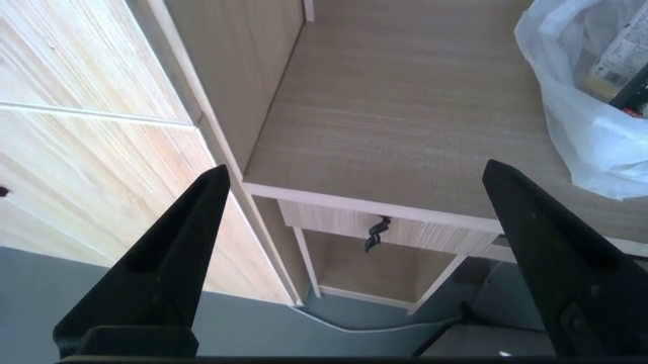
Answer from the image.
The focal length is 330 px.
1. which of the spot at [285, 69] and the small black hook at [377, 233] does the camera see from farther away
The spot at [285, 69]
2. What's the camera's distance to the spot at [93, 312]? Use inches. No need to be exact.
3 in
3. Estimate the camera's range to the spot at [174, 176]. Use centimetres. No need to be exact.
36 cm
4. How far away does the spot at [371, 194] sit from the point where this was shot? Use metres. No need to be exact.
0.36 m
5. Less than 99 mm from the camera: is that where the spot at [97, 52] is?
No
